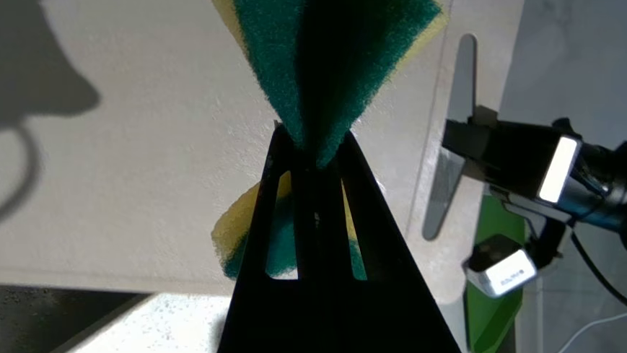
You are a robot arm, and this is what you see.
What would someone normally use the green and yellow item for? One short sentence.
It's normally used for scrubbing dishes and surfaces clean.

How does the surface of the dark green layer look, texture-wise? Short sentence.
It looks rough and fibrous, like a scouring pad.

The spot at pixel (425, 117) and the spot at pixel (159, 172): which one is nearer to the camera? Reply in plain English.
Pretty sure it's the spot at pixel (159, 172).

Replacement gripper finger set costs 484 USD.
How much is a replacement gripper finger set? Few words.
484 USD

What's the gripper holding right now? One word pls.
Sponge

